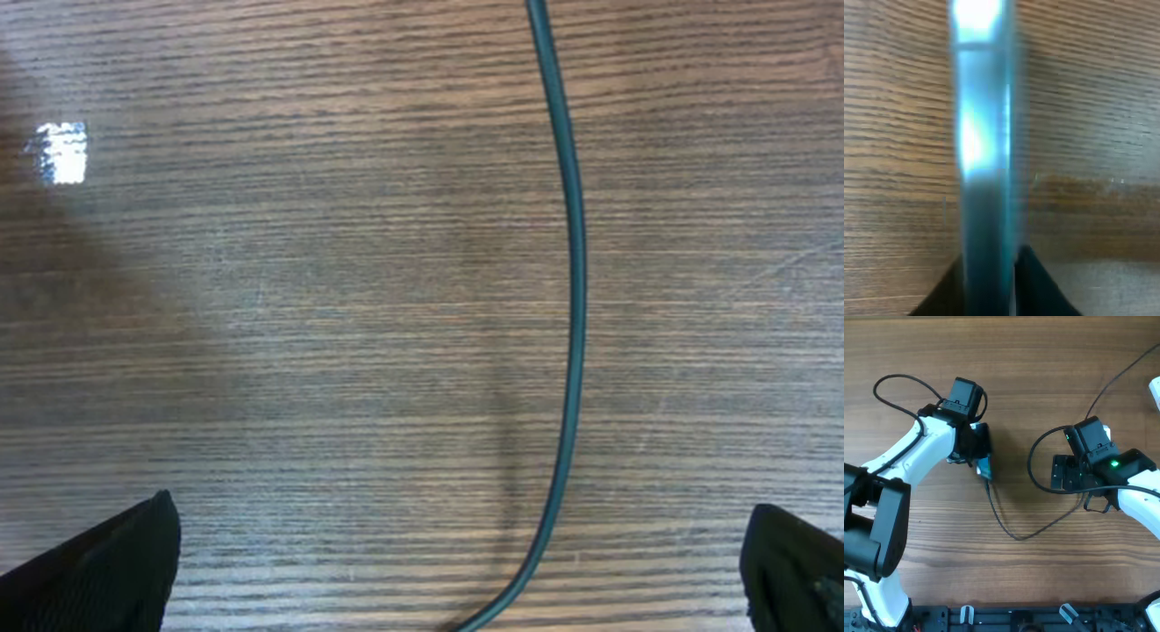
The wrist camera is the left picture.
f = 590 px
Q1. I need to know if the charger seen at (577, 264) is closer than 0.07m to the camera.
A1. No

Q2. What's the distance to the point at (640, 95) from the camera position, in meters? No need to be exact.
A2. The point at (640, 95) lies at roughly 0.16m from the camera.

